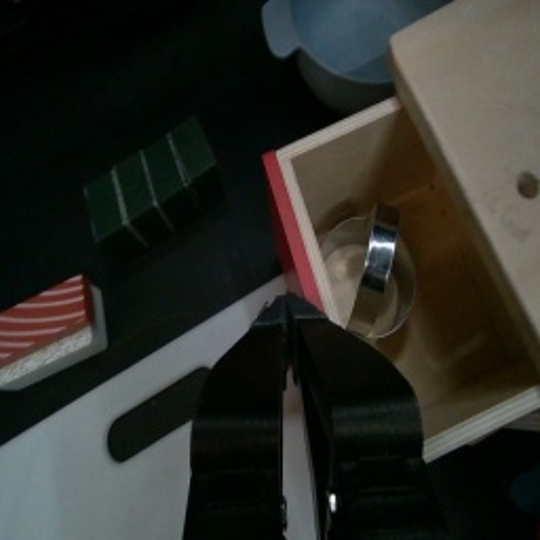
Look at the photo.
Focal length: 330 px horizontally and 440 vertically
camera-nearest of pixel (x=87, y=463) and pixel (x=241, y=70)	pixel (x=87, y=463)
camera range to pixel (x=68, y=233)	29 cm
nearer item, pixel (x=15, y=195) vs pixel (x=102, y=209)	pixel (x=102, y=209)
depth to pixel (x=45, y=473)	24 cm
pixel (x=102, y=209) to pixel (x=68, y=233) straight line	7 cm
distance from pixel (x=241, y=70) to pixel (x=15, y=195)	23 cm
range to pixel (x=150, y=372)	25 cm
